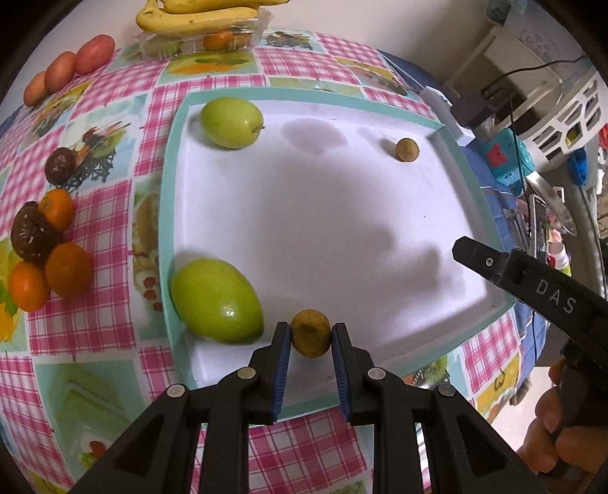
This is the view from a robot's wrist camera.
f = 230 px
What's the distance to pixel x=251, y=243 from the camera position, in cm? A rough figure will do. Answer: 14 cm
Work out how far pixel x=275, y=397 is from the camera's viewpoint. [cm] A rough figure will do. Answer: 7 cm
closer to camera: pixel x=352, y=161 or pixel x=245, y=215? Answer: Pixel x=245, y=215
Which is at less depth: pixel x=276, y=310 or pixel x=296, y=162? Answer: Pixel x=276, y=310
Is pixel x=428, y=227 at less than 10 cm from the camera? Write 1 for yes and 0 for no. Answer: 0
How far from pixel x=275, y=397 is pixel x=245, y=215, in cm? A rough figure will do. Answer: 11 cm
